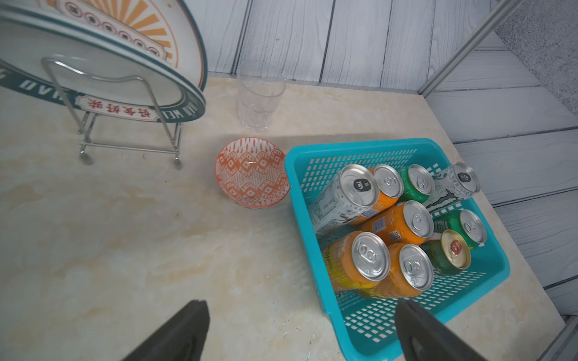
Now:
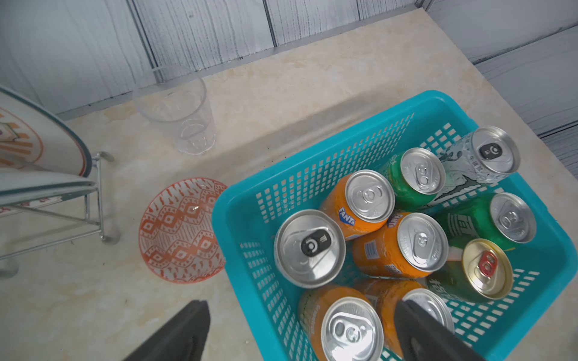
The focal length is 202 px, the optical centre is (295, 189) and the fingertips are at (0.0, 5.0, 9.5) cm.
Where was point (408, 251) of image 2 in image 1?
[409, 221]
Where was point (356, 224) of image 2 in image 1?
[379, 196]
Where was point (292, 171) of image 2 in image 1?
[338, 153]
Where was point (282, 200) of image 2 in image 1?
[325, 173]
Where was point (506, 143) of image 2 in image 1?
[472, 176]
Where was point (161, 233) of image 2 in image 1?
[225, 170]
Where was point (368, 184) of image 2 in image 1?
[388, 174]
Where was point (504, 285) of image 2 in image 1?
[464, 264]
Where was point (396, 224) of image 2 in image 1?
[402, 204]
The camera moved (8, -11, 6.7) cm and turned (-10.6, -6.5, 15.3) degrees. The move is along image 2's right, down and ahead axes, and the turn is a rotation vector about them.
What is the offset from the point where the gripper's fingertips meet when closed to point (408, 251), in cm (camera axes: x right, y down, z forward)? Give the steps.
Same point in image 1: (409, 221)
Lens distortion: small
With the camera's turn undone = (409, 221) rotated by (10.6, 6.5, -15.3) degrees = (441, 148)
Shift in y = 148 - 251 = -103 px
Pixels from centre = 148 - 189 = -41 px
Depth = (focal length * move down - pixels from centre * move ahead) / shift = (202 * (-11) - (-41) * 6.7) / (-103) = (-2222 - (-274.7)) / (-103) = -1947.3 / (-103) = 18.9 cm
Right of the camera: about 10.6 cm
Down from the camera: about 5.4 cm
Offset = (right, down, depth) - fingertips = (10.6, 5.4, 18.9) - (0.0, 5.0, 9.5) = (10.6, 0.4, 9.4) cm
Between the fingers? no
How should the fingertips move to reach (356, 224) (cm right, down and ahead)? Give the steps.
Same point in image 1: (379, 196)
Lens distortion: small
With the camera's turn undone = (379, 196) rotated by (10.6, 6.5, -15.3) degrees = (403, 131)
Shift in y = 131 - 224 = -93 px
Pixels from centre = 131 - 189 = -58 px
Depth = (focal length * move down - pixels from centre * move ahead) / shift = (202 * (-11) - (-58) * 6.7) / (-93) = (-2222 - (-388.6)) / (-93) = -1833.4 / (-93) = 19.7 cm
Right of the camera: about 6.0 cm
Down from the camera: about 3.2 cm
Offset = (right, down, depth) - fingertips = (6.0, 3.2, 19.7) - (0.0, 5.0, 9.5) = (6.0, -1.8, 10.2) cm
Between the fingers? no
